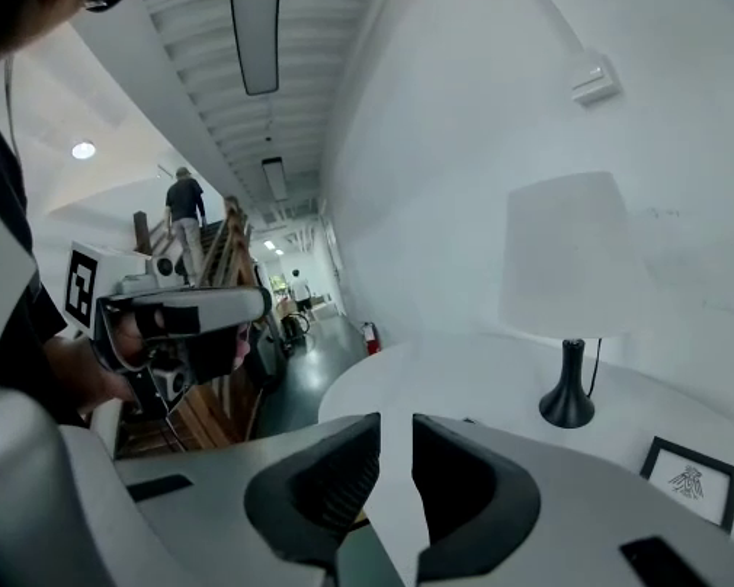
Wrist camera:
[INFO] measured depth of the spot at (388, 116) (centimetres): 91.4
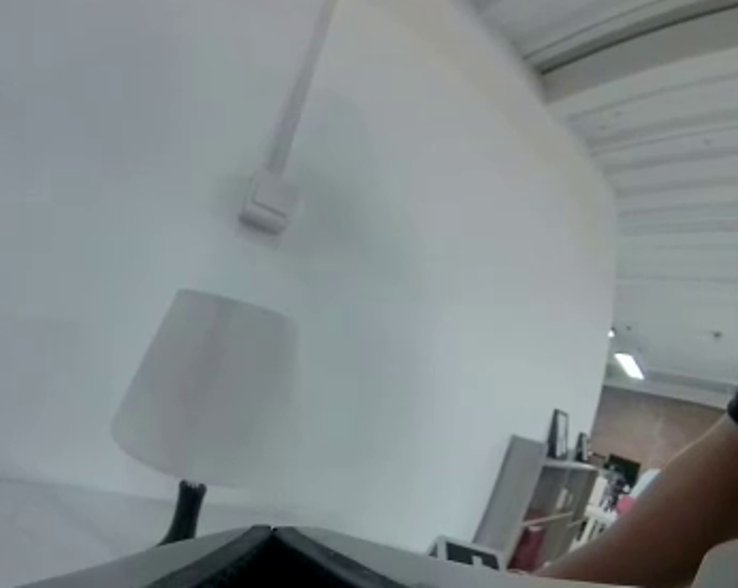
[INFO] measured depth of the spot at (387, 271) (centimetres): 74.7
